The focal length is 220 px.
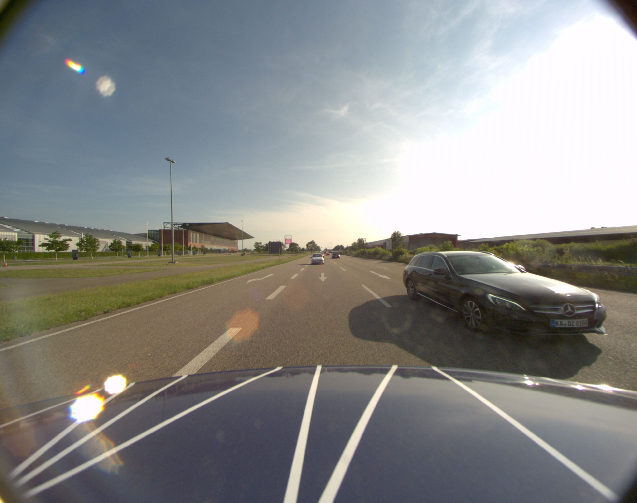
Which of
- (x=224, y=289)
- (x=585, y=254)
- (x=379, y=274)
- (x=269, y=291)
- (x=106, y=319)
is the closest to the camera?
(x=106, y=319)

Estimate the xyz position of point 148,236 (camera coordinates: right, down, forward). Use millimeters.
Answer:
(-57081, -5922, 74401)

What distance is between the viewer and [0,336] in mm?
4713

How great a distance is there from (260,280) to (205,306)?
265 inches

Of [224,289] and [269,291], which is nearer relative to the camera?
[269,291]

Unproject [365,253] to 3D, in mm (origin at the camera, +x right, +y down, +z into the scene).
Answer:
(9585, -16, 47059)

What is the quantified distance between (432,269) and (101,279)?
28.5 metres

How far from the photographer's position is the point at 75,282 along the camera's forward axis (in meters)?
19.4

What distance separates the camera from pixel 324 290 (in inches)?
376

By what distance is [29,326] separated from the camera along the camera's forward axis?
5619 mm

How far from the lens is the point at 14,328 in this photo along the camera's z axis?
228 inches

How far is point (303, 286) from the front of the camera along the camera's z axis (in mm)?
11122

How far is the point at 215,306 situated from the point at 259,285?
451 cm

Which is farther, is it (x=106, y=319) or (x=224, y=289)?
(x=224, y=289)

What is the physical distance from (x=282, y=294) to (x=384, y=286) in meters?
4.69

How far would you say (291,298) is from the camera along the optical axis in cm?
824

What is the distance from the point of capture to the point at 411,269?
7142mm

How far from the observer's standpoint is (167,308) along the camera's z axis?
23.8ft

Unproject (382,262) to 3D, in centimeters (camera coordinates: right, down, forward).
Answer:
(790, 110, 2828)

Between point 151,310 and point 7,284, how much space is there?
2224cm

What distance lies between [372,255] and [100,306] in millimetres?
40730

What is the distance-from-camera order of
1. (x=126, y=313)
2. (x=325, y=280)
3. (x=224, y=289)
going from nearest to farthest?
(x=126, y=313), (x=224, y=289), (x=325, y=280)

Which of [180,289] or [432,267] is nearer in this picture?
[432,267]
